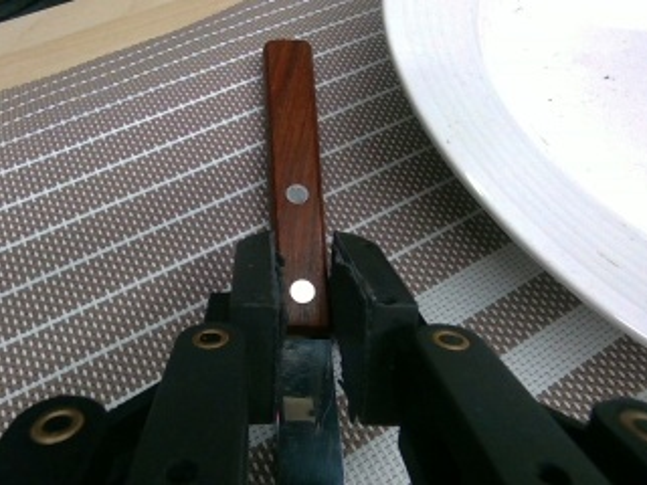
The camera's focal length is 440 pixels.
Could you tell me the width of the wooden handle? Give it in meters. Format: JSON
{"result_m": 0.011}
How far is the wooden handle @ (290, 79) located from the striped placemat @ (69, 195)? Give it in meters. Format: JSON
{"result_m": 0.070}
